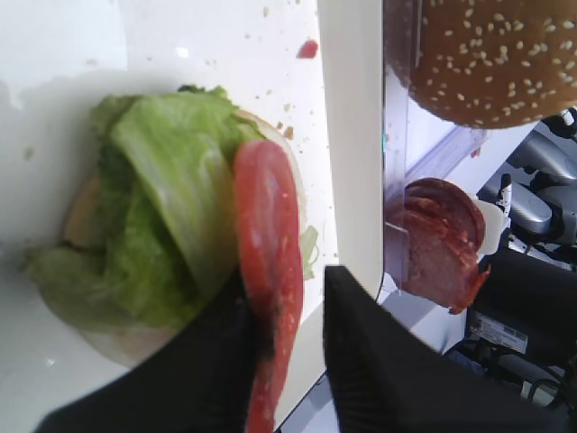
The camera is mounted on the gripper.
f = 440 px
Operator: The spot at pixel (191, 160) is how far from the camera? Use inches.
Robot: 4.0
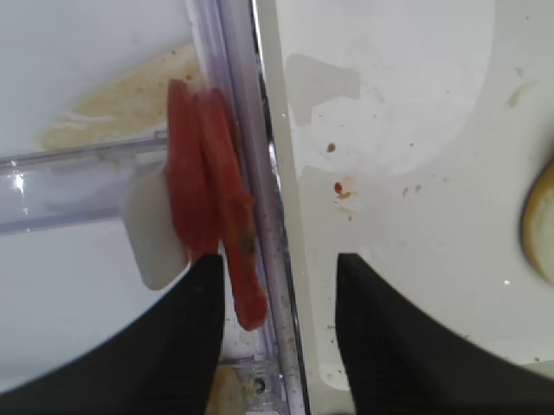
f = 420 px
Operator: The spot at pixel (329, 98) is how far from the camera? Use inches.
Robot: 6.9
